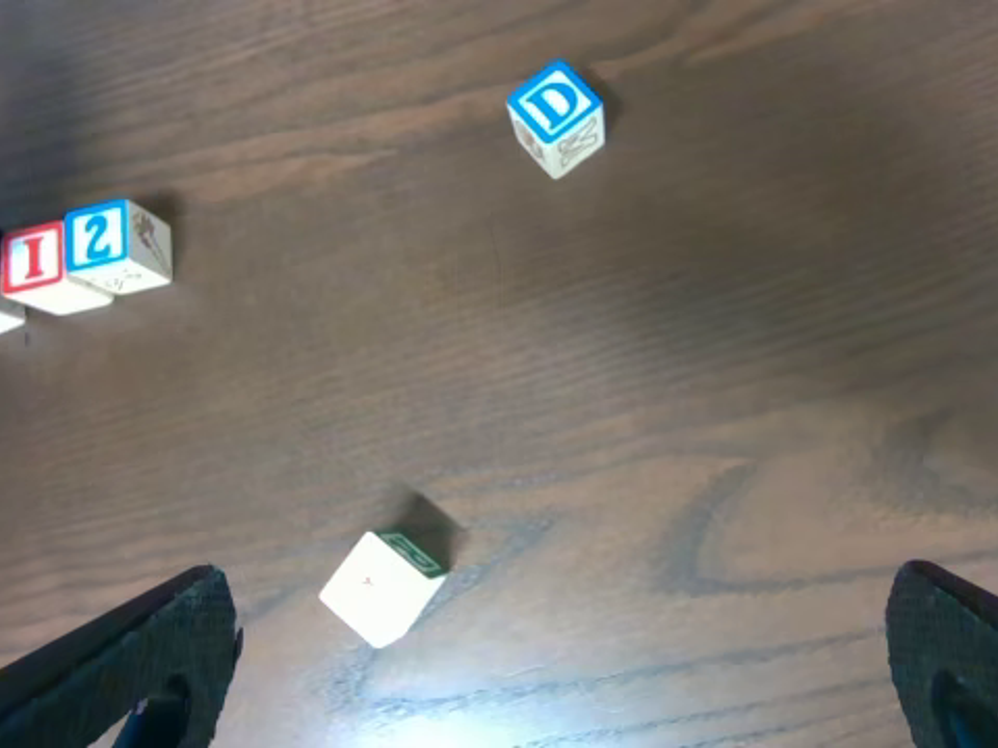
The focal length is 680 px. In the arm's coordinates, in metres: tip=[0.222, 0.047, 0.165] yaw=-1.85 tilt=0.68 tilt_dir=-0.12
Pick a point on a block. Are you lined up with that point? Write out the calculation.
Block: pixel (554, 107)
Where the gripper would land if lowered straight down: (608, 568)
Offset right in the image ≈ -0.018 m
Offset up in the image ≈ 0.183 m
Image right, in the arm's axes = (cos(yaw), sin(yaw)) = (cos(-1.85), sin(-1.85)) = (-0.276, -0.961)
Image up, in the arm's axes = (-sin(yaw), cos(yaw)) = (0.961, -0.276)
Move = offset right * image right + offset up * image up = -0.018 * (-0.276, -0.961) + 0.183 * (0.961, -0.276) = (0.181, -0.033) m
Target = tip + move = (0.222, 0.047) + (0.181, -0.033) = (0.403, 0.014) m
Distance to move = sqrt(0.181^2 + (-0.033)^2) = 0.184 m
Lined up (within 0.02 m)? 0.184 >= 0.02, so no
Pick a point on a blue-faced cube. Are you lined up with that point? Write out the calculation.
Blue-faced cube: pixel (121, 252)
Where the gripper would land if lowered straight down: (608, 568)
Offset right in the image ≈ -0.203 m
Offset up in the image ≈ 0.127 m
Image right, in the arm's axes = (cos(yaw), sin(yaw)) = (cos(-1.85), sin(-1.85)) = (-0.276, -0.961)
Image up, in the arm's axes = (-sin(yaw), cos(yaw)) = (0.961, -0.276)
Move = offset right * image right + offset up * image up = -0.203 * (-0.276, -0.961) + 0.127 * (0.961, -0.276) = (0.178, 0.160) m
Target = tip + move = (0.222, 0.047) + (0.178, 0.160) = (0.400, 0.207) m
Distance to move = sqrt(0.178^2 + 0.160^2) = 0.239 m
Lined up (within 0.02 m)? 0.239 >= 0.02, so no
